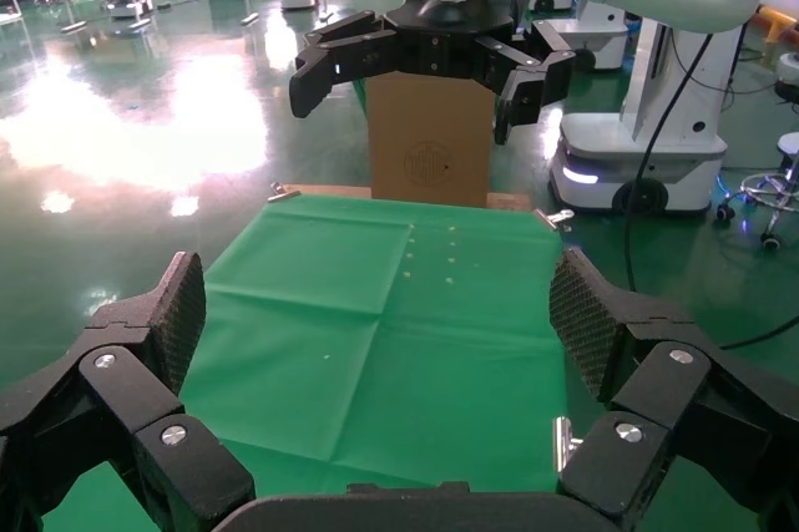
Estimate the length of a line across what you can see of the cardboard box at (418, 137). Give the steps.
True size: about 36.0 cm
Edges: (369, 134), (492, 144)
Size in pixels = sqrt((492 - 369)^2 + (144 - 134)^2) = 123 px
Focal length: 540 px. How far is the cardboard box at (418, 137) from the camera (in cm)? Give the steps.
Depth = focal length * true size / size in pixels = 540 * 36.0 / 123 = 158.0 cm
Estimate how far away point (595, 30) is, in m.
3.533
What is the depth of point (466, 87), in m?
1.501
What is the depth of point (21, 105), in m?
3.532
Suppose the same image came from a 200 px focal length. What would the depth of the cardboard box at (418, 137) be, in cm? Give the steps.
Depth = focal length * true size / size in pixels = 200 * 36.0 / 123 = 58.5 cm
